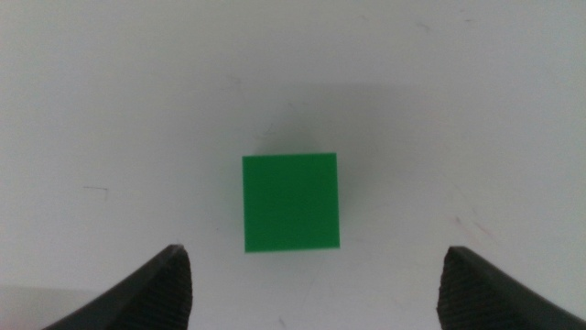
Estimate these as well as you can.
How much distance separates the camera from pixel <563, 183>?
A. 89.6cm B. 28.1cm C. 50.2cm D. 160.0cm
B
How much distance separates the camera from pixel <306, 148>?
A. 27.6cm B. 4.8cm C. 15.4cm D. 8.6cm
A
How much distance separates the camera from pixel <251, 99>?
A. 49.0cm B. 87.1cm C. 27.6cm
C
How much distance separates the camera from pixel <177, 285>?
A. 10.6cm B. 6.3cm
A
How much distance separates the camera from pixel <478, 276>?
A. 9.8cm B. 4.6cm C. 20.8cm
A
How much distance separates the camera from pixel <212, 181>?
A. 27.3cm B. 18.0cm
A
